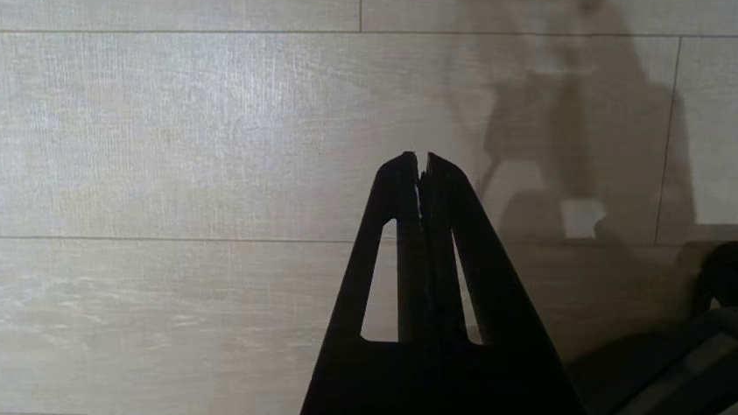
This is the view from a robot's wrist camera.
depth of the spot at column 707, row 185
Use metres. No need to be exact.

In camera coordinates, the spot at column 707, row 185 has a depth of 0.53 m.

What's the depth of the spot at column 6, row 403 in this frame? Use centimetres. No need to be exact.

The estimated depth of the spot at column 6, row 403 from the camera is 61 cm.

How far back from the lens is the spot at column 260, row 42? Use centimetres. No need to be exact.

The spot at column 260, row 42 lies at roughly 51 cm from the camera.

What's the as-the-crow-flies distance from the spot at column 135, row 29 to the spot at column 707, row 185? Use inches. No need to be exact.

The vector from the spot at column 135, row 29 to the spot at column 707, row 185 has a length of 22 in.

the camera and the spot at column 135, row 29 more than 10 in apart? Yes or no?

Yes.

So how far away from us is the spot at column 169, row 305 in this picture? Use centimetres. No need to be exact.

The spot at column 169, row 305 has a depth from the camera of 58 cm.

